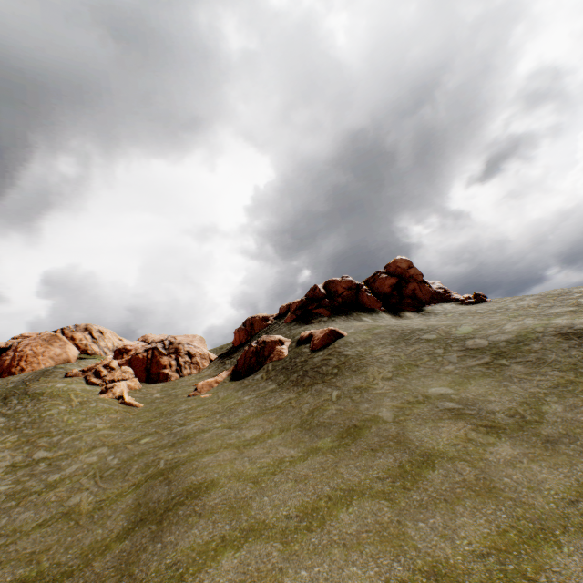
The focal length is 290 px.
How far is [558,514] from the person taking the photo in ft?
22.0

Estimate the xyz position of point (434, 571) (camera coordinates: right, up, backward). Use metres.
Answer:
(2.79, -5.49, -5.71)

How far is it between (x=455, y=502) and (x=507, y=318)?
76.6ft

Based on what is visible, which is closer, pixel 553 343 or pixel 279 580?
pixel 279 580

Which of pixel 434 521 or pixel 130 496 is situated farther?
pixel 130 496

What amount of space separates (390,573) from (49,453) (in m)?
19.4

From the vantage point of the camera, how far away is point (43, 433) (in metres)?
18.9

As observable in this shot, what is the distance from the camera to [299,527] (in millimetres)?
7410

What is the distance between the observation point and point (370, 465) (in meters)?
9.66

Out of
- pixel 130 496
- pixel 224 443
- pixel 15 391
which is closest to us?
pixel 130 496

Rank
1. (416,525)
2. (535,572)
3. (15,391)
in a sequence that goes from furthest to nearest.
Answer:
1. (15,391)
2. (416,525)
3. (535,572)

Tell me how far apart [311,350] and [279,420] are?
887 centimetres

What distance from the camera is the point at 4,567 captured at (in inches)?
348

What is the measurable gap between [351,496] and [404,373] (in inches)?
380

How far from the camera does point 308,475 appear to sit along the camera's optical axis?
9758 mm

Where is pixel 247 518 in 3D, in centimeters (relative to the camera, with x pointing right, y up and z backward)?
(-122, -629, -806)

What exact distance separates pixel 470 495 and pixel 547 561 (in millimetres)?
2040

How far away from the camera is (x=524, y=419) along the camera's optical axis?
10703 mm

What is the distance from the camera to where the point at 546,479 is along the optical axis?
781 centimetres

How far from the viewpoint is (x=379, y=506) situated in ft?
25.5

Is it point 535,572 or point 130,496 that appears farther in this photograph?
point 130,496

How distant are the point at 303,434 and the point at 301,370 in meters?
8.05

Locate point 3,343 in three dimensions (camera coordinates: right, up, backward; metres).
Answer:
(-37.58, -6.83, -38.00)
